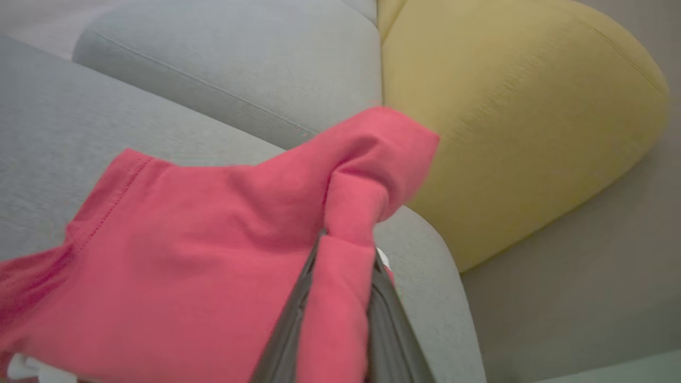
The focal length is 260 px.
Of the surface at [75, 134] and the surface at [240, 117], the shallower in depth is the surface at [75, 134].
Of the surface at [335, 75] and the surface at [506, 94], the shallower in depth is the surface at [506, 94].
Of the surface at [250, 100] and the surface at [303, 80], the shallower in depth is the surface at [250, 100].
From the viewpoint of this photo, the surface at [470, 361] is 284 millimeters away.
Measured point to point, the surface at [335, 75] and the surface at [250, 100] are 256 millimeters apart.
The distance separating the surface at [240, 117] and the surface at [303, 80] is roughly 161 millimeters.
